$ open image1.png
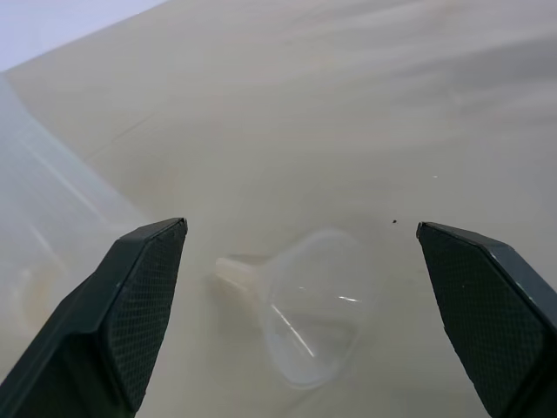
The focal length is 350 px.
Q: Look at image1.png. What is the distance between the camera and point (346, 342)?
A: ~125 mm
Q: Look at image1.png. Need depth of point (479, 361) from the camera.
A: ~71 mm
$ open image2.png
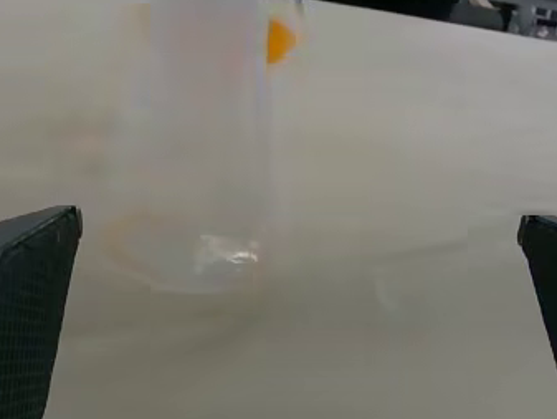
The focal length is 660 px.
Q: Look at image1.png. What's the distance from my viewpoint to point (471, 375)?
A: ~74 mm
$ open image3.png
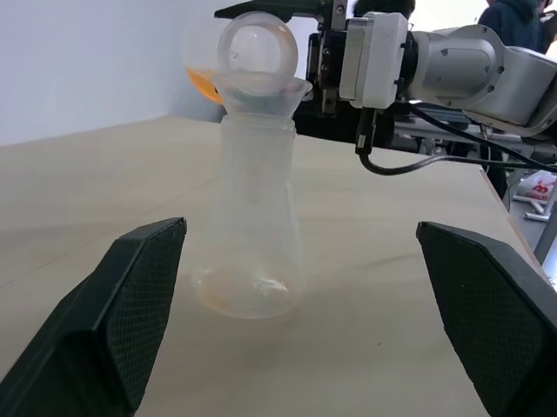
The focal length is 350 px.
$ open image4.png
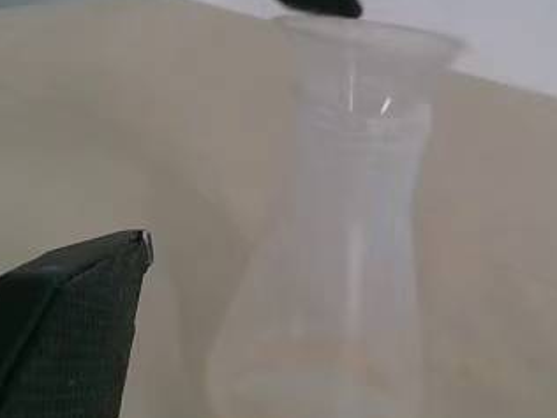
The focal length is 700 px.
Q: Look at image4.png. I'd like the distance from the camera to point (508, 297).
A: ~296 mm
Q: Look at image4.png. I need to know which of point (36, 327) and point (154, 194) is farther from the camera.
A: point (154, 194)
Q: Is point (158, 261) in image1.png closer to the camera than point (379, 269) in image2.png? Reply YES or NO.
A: YES
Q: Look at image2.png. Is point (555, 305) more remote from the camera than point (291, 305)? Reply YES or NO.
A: NO
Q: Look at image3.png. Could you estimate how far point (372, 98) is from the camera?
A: ~205 mm
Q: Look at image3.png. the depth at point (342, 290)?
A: ~282 mm
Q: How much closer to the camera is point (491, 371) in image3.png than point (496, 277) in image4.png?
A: 240 mm
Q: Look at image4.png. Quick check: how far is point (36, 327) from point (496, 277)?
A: ~269 mm
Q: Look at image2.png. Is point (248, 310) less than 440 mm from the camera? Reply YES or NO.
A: YES
